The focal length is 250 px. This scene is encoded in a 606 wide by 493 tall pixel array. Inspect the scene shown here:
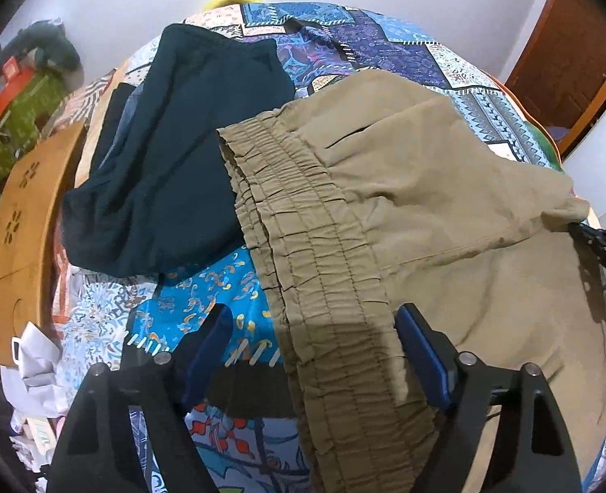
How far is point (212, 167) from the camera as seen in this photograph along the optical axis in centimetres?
21.9

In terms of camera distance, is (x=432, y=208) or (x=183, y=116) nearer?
(x=432, y=208)

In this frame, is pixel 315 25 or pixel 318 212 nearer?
pixel 318 212

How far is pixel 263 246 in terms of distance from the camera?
13.2cm

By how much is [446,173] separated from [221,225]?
0.172 metres

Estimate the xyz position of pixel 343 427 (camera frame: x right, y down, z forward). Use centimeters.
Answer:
(1.6, 7.4, 8.2)

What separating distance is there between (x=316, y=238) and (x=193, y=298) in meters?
0.151

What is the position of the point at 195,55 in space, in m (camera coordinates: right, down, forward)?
(-0.139, -0.239, 0.226)

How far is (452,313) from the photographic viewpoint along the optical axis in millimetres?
112

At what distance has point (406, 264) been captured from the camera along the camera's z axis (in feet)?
0.400

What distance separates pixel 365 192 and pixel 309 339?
0.086 meters

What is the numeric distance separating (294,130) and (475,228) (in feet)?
0.476

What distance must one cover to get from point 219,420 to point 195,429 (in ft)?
0.085

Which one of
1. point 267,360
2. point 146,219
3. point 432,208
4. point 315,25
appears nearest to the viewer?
point 267,360

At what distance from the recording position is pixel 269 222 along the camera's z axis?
13.1 centimetres

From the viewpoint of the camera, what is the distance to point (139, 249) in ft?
0.629

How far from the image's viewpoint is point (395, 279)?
0.390 feet

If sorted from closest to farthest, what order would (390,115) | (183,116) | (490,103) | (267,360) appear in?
(267,360), (390,115), (183,116), (490,103)

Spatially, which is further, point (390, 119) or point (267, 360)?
point (390, 119)

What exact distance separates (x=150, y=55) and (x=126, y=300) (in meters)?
0.467

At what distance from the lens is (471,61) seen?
3.916 feet

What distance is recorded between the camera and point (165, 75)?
0.208 meters

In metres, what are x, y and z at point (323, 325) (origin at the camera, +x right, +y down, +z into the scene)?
(0.009, 0.034, 0.105)
